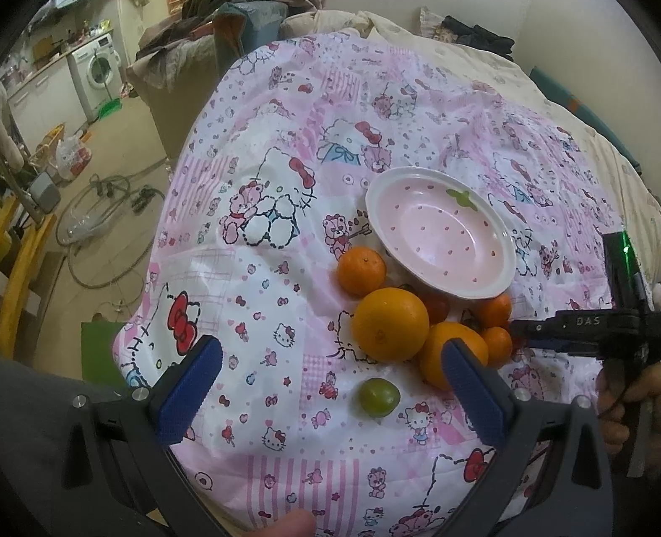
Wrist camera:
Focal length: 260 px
What's the distance to the point at 340,316 from the camera position? No need to be exact. Tell me briefly.
=> Measured from the camera, the point at 340,316 is 223 mm away.
What's the distance to the point at 270,305 from the camera position? No need to be exact. Tell me briefly.
=> Measured from the camera, the point at 270,305 is 209 mm away.
What's the distance to the point at 493,264 from the camera position? No need to be exact. Tell me briefly.
=> Measured from the camera, the point at 493,264 is 267 mm away.
What's the distance to the point at 443,77 from the camera position? No need to be exact. Tell me briefly.
=> Measured from the camera, the point at 443,77 is 581 mm away.
What's the distance to the point at 352,366 from the camera position? No need to be exact. Tell me briefly.
=> Measured from the camera, the point at 352,366 is 201 mm away.
What's the distance to the point at 397,58 from the camera position? No need to be exact. Tell me briefly.
=> Measured from the camera, the point at 397,58 is 523 mm away.
How much distance separates the camera from the point at 358,50? No need to be exact. Tell me briefly.
=> The camera sees the point at 358,50 at a depth of 518 mm.
